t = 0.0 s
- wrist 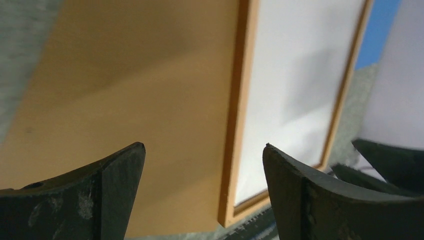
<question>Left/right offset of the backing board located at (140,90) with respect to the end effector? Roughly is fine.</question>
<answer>left 7 centimetres</answer>
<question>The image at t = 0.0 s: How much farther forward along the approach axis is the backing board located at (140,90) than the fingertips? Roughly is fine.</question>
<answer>8 centimetres</answer>
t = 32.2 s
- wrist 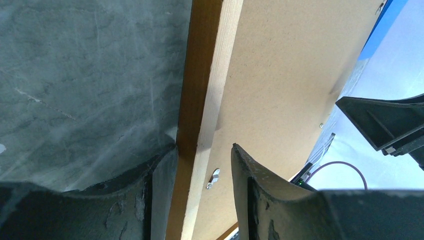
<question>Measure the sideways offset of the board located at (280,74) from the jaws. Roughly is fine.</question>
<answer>right 7 centimetres</answer>
